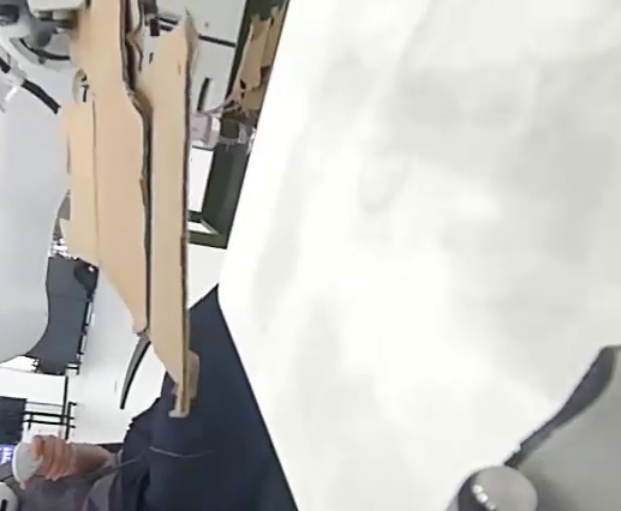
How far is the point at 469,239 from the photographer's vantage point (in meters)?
0.35

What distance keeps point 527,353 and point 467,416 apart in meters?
0.06

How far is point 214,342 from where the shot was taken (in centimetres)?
81.6

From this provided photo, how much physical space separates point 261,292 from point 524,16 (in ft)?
1.27

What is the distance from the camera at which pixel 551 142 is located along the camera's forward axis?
0.31 meters

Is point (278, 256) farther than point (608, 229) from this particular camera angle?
Yes

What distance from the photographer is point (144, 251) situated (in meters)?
0.19

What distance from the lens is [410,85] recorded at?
431 millimetres

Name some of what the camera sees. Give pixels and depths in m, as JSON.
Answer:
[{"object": "carton", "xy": [125, 167], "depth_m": 0.198}]

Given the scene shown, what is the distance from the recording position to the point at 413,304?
39.3 cm

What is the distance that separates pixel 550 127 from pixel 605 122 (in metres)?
0.03

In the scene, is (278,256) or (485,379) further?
(278,256)

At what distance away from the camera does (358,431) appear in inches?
16.94

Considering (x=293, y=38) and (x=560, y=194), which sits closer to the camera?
(x=560, y=194)

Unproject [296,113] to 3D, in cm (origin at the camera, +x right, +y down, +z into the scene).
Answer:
(-2.0, -14.8, 62.3)

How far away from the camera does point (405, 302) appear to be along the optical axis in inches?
15.75

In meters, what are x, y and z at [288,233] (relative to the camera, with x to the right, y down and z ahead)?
(-0.026, -0.022, 0.597)

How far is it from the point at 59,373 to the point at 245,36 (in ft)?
15.62
